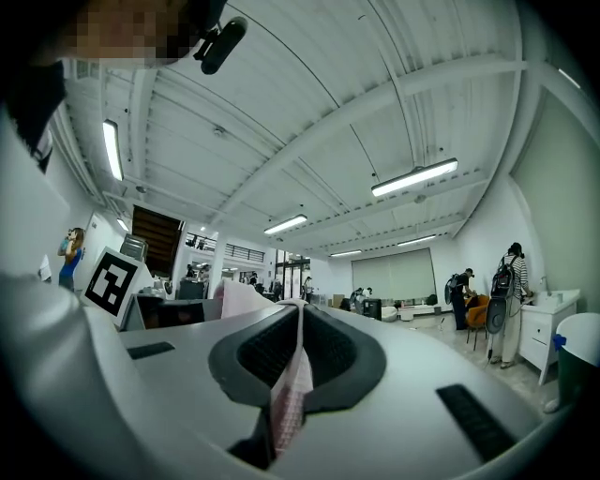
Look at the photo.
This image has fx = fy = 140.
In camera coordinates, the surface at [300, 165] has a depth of 1884 millimeters.
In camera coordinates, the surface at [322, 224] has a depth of 3414 millimeters.
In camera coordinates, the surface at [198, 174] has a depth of 1978 millimeters.
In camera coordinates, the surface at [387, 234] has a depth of 3988 millimeters.
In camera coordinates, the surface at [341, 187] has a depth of 2297 millimeters.
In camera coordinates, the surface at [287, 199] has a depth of 2711 millimeters.
